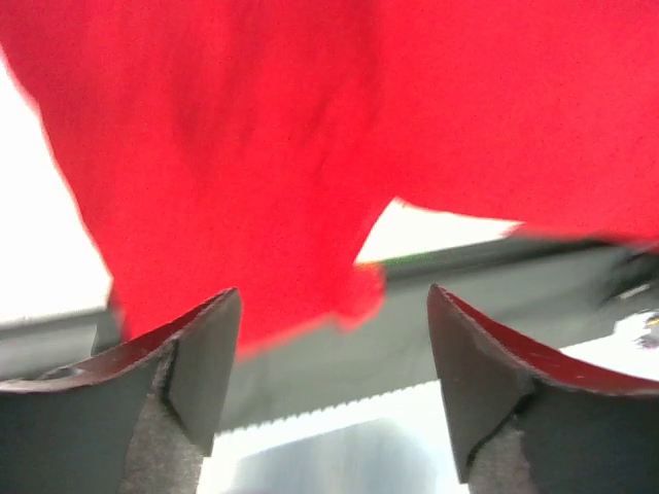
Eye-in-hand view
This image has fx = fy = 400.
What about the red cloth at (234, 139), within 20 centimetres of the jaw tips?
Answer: Yes.
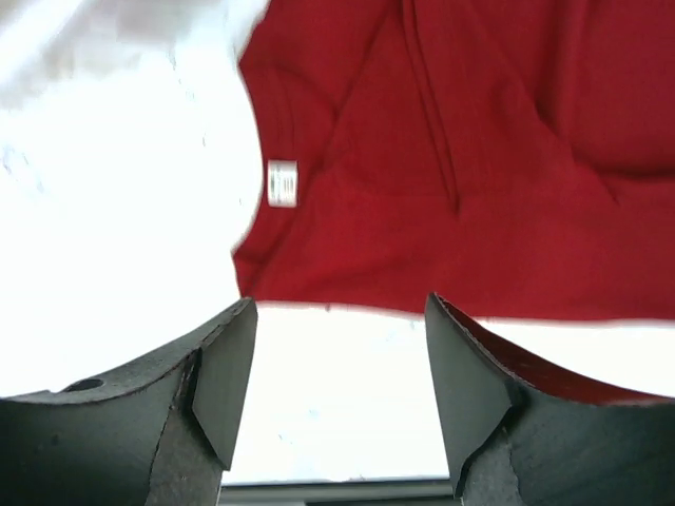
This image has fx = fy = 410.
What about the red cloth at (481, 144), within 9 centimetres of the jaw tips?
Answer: No.
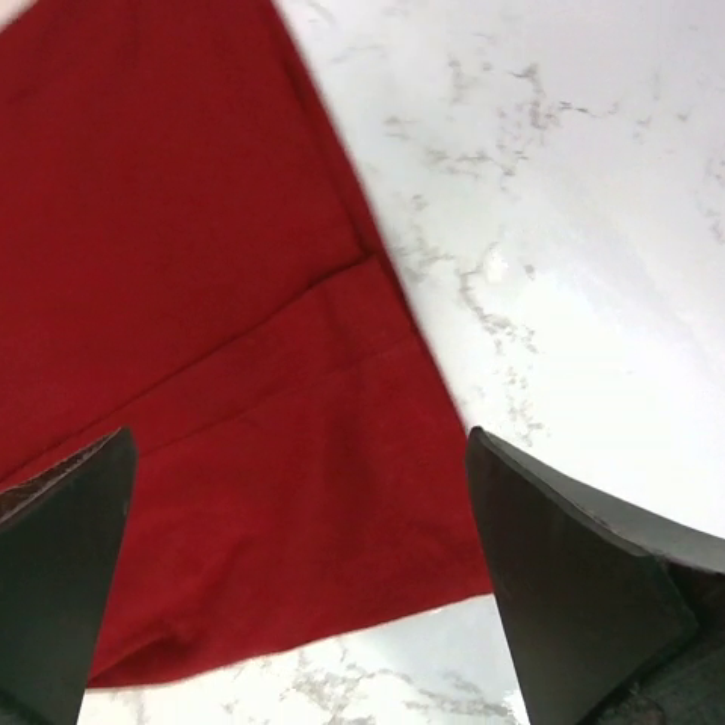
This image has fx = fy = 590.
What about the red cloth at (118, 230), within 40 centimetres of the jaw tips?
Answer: Yes.
